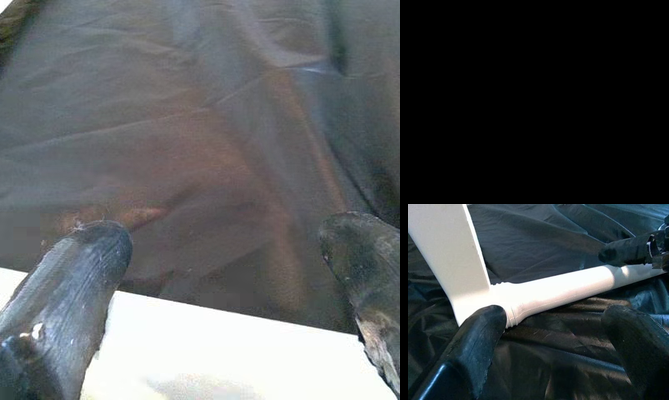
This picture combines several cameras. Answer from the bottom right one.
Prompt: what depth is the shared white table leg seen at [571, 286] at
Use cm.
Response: 18.6 centimeters.

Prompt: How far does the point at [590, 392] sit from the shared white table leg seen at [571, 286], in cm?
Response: 10.5 centimeters.

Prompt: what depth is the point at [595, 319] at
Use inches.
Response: 7.2 inches.

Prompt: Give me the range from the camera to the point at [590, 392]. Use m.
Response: 0.134 meters.

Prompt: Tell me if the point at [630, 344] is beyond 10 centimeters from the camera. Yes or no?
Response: No.

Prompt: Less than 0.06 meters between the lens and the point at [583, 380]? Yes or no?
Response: No.

